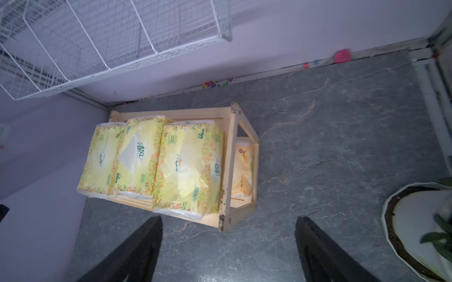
Report the distance the yellow-green tissue pack at 189,166 lies ahead of the fingertips along the gripper's heading.
=> I'd say 11.8 centimeters.
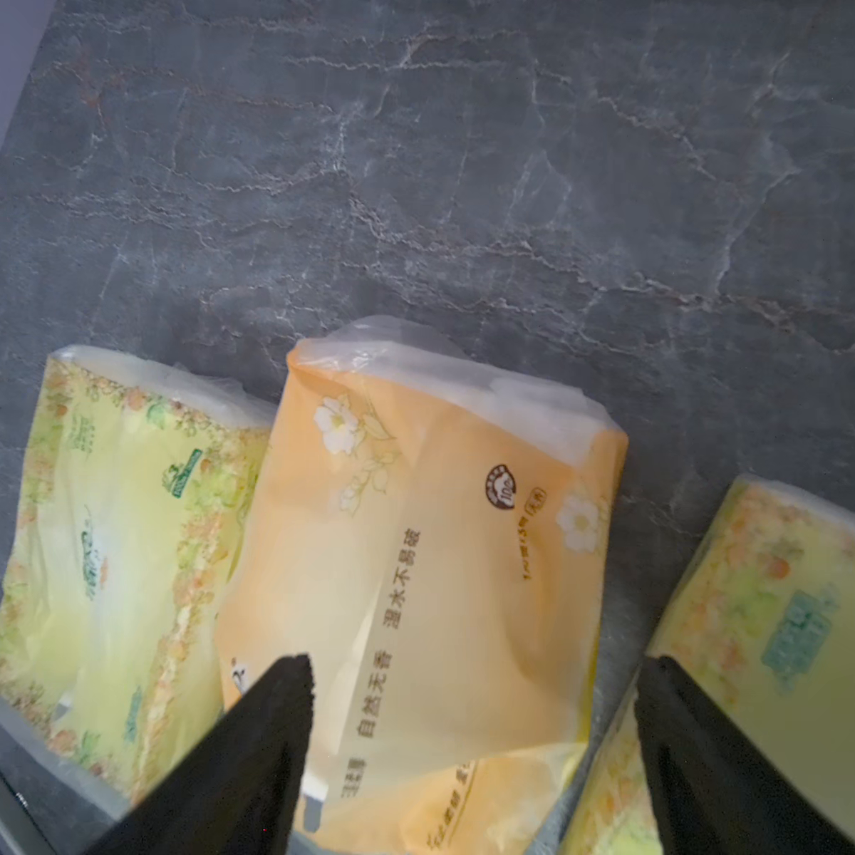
Report the distance the yellow-green tissue pack at 97,666 lies ahead of the fingertips along the gripper's heading.
=> I'd say 4.4 centimeters.
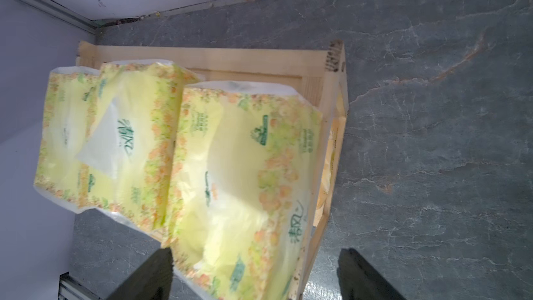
Report the distance the yellow-green tissue pack at 248,130 lies ahead of the fingertips along the gripper's heading.
=> I'd say 5.1 centimeters.
